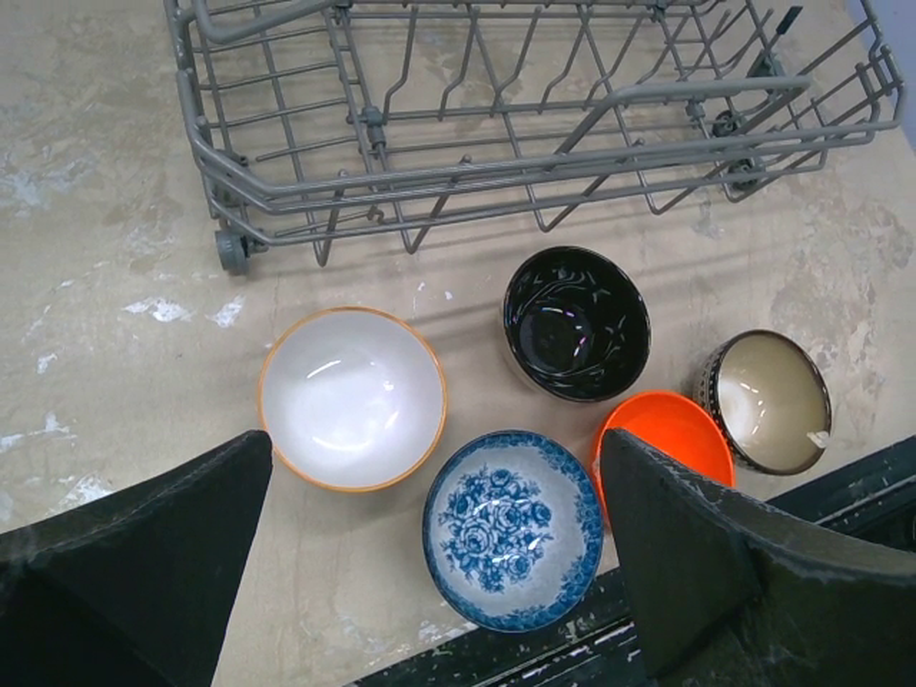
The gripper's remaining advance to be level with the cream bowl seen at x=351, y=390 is 14.9 cm.
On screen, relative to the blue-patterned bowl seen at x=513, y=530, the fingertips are higher.
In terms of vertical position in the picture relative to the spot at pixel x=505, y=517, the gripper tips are further up.
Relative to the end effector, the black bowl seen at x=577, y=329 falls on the right.
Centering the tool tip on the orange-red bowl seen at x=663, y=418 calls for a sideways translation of 15.6 cm to the right.
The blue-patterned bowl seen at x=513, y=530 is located 26.2 cm from the end effector's fingertips.
